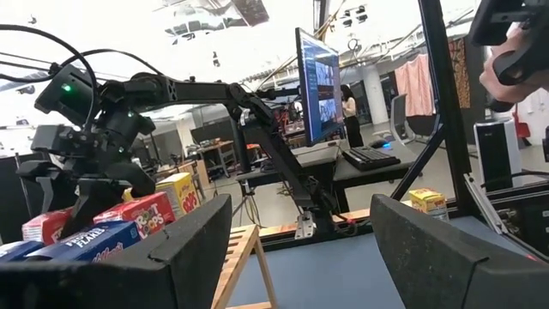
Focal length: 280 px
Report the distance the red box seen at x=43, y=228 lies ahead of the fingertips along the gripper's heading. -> 7.0 inches
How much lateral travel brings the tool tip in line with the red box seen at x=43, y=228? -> 11.2 inches to the left
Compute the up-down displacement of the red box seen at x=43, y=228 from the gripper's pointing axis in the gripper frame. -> 5.3 inches down
